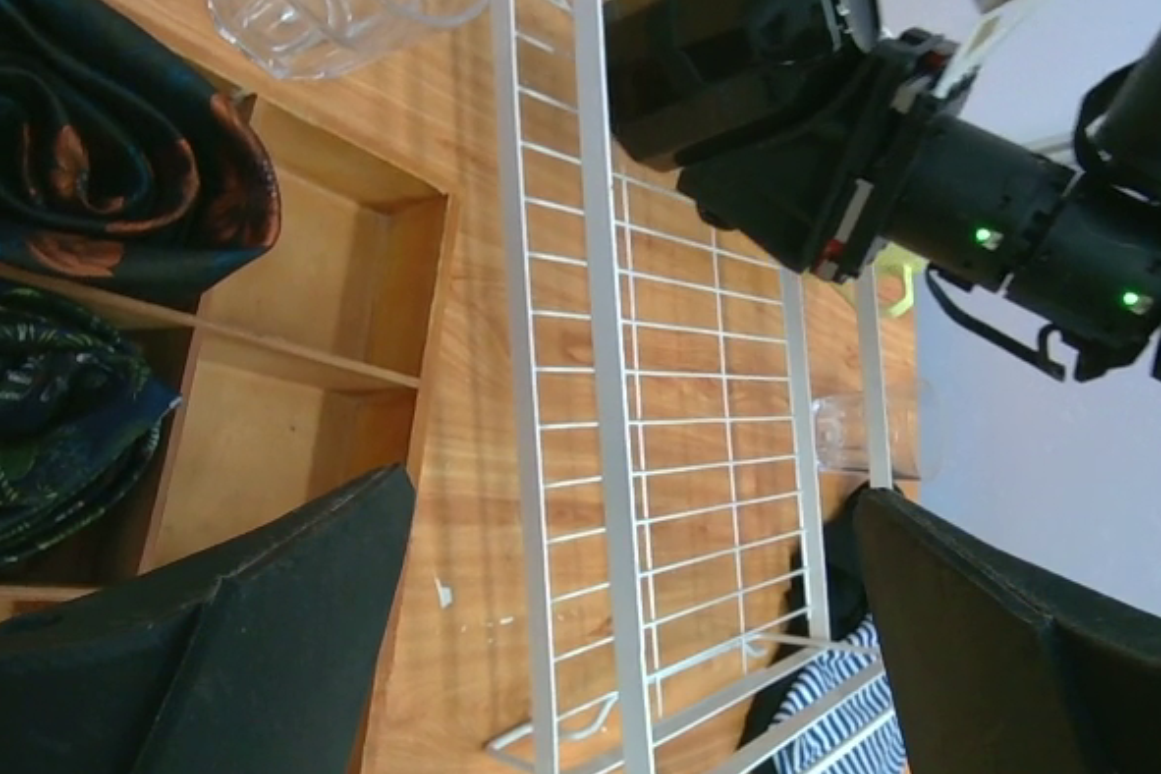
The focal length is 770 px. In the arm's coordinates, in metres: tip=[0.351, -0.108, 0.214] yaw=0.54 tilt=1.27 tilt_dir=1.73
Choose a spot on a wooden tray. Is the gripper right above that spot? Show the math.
Wooden tray: pixel (297, 362)
Going straight down, the gripper lands at: (212, 518)
Gap right in the picture ≈ 0.008 m
Gap up in the picture ≈ 0.055 m
Picture right, in the arm's axes = (cos(yaw), sin(yaw)) = (cos(0.54), sin(0.54)) = (0.858, 0.514)
Picture up, in the arm's axes = (-sin(yaw), cos(yaw)) = (-0.514, 0.858)
Move = gap right × picture right + gap up × picture up = 0.008 × (0.858, 0.514) + 0.055 × (-0.514, 0.858) = (-0.021, 0.051) m
New position = tip + move = (0.351, -0.108) + (-0.021, 0.051) = (0.330, -0.057) m
Length of the move = √((-0.021)² + 0.051²) = 0.055 m
Lined up (within 0.02 m)? 0.055 ≥ 0.02, so no
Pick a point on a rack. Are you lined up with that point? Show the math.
Rack: pixel (659, 374)
Going straight down, the gripper lands at: (212, 518)
Gap right in the picture ≈ 0.233 m
Gap up in the picture ≈ 0.099 m
Picture right, in the arm's axes = (cos(yaw), sin(yaw)) = (cos(0.54), sin(0.54)) = (0.858, 0.514)
Picture up, in the arm's axes = (-sin(yaw), cos(yaw)) = (-0.514, 0.858)
Move = gap right × picture right + gap up × picture up = 0.233 × (0.858, 0.514) + 0.099 × (-0.514, 0.858) = (0.149, 0.205) m
New position = tip + move = (0.351, -0.108) + (0.149, 0.205) = (0.500, 0.097) m
Length of the move = √(0.149² + 0.205²) = 0.253 m
Lined up (within 0.02 m)? 0.253 ≥ 0.02, so no
